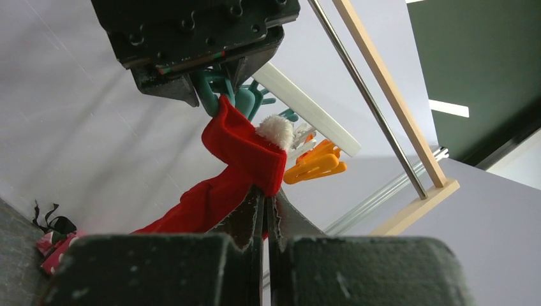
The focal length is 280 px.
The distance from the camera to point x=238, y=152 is 12.8 cm.
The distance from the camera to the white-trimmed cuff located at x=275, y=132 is 12.6 cm.
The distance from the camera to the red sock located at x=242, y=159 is 12.6 cm.
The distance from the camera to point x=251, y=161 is 12.4 cm.
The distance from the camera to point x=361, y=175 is 78.9 cm.
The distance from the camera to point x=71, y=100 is 49.4 cm.
